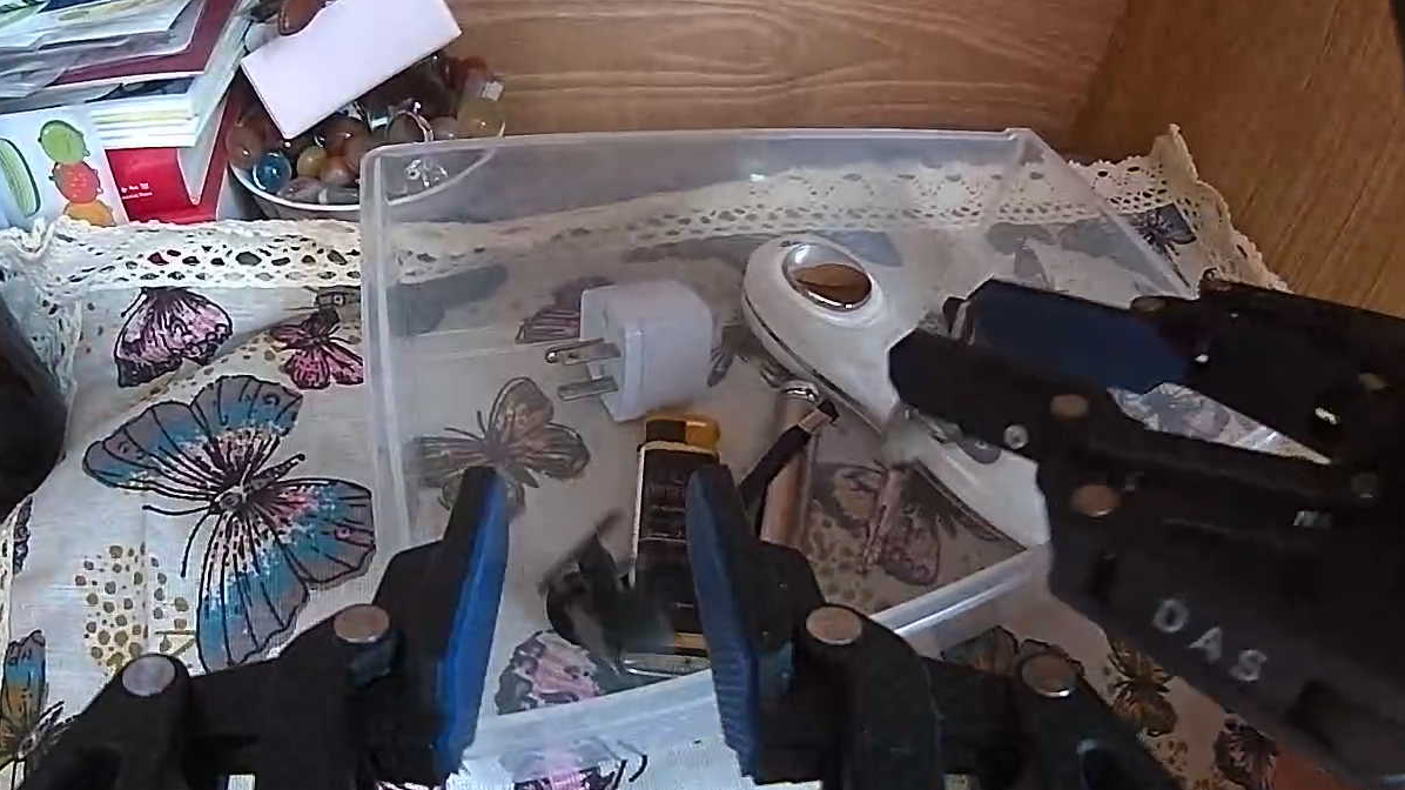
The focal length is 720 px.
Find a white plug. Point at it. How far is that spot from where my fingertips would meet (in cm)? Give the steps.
Where the fingertips would meet: at (599, 495), depth ≈ 13.1 cm
White plug: at (640, 341), depth ≈ 20.3 cm
Forward = object depth - fingertip depth = 20.3 - 13.1 = 7.2 cm
Right of the fingertips ≈ 1.1 cm
Down from the fingertips ≈ -2.5 cm
Straight-line distance = √(forward² + right² + down²) = √(7.2² + 1.1² + (-2.5)²) = 7.7 cm
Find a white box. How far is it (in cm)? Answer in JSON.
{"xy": [354, 42], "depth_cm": 22.2}
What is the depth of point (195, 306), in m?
0.213
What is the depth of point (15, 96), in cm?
14.9
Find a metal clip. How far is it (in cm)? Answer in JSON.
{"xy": [793, 475], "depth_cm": 19.9}
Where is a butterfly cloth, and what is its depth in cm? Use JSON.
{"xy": [223, 488], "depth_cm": 18.3}
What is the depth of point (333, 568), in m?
0.174
